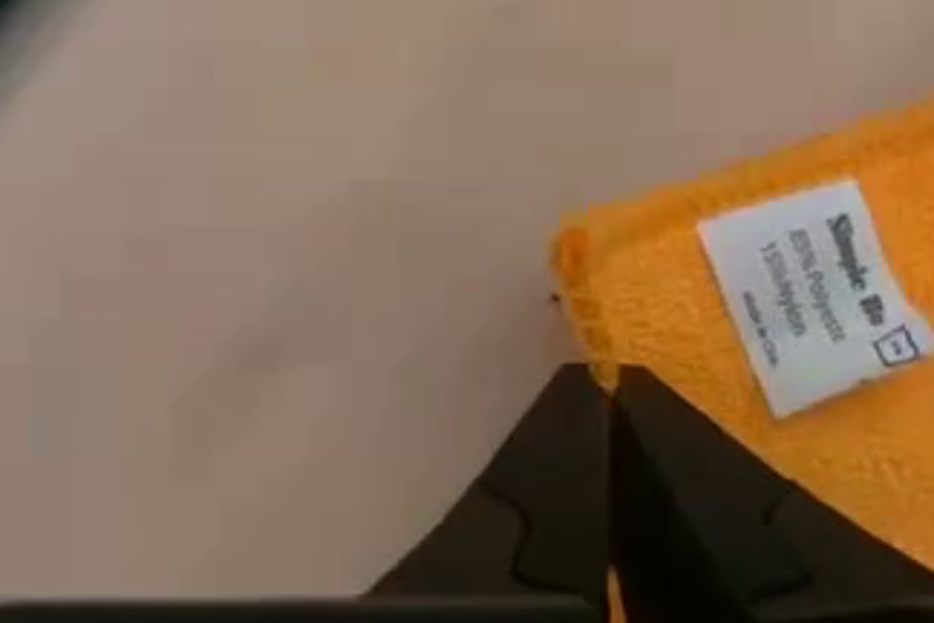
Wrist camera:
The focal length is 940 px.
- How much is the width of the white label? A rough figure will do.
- ~2 centimeters
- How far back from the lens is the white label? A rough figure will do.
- ~12 centimeters
